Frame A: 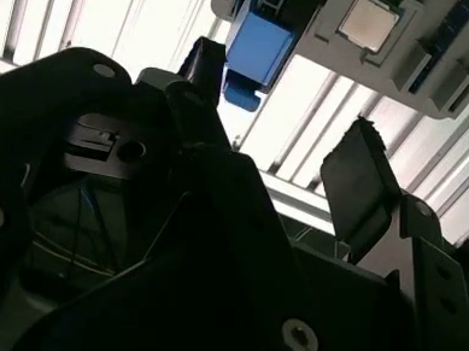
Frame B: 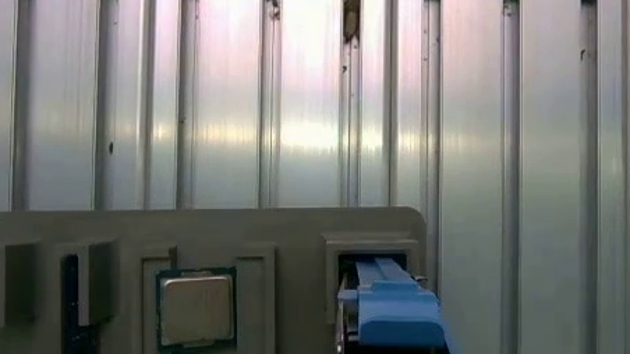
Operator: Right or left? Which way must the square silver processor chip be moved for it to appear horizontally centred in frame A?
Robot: left
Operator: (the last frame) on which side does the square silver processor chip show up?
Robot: left
